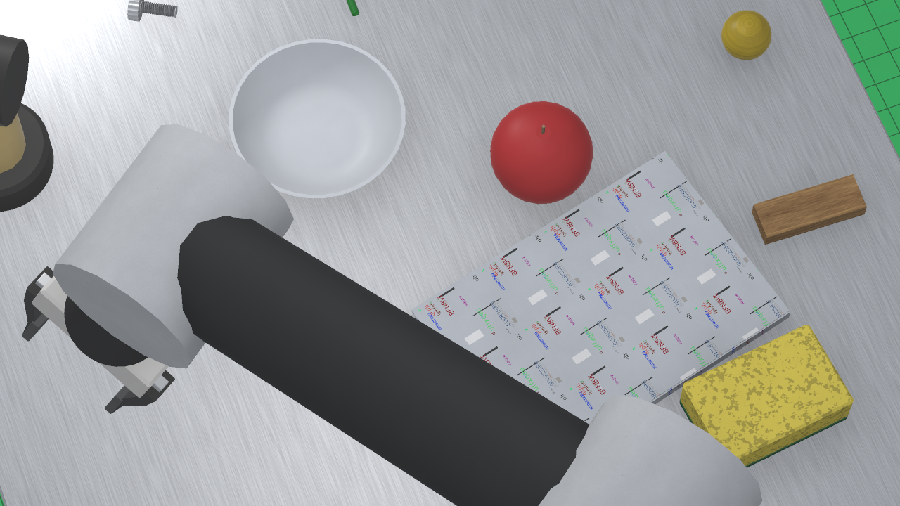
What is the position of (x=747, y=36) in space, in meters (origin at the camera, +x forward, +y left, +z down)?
(2.230, -0.235, -0.170)

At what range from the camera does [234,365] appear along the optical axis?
2.160 metres

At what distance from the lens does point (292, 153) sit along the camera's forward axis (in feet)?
7.302

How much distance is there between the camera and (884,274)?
86.27 inches

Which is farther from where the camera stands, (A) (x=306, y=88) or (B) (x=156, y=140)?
(A) (x=306, y=88)

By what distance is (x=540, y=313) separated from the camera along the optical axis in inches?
85.22

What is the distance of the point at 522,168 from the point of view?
84.94 inches

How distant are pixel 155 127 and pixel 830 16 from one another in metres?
1.200

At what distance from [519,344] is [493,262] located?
0.070m

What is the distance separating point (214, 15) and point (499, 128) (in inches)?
10.50

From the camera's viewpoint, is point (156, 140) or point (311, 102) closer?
point (156, 140)

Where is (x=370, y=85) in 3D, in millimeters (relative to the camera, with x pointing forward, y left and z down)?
(2234, 62, -132)

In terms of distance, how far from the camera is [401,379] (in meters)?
1.654

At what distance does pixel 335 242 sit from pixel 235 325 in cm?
48.1

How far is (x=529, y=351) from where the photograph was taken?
215.2 centimetres

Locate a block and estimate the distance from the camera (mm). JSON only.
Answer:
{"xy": [808, 209], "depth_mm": 2196}

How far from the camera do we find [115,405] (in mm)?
2013

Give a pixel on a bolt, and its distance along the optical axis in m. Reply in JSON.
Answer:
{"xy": [150, 8], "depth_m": 2.263}

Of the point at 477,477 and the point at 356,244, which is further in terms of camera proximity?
the point at 356,244
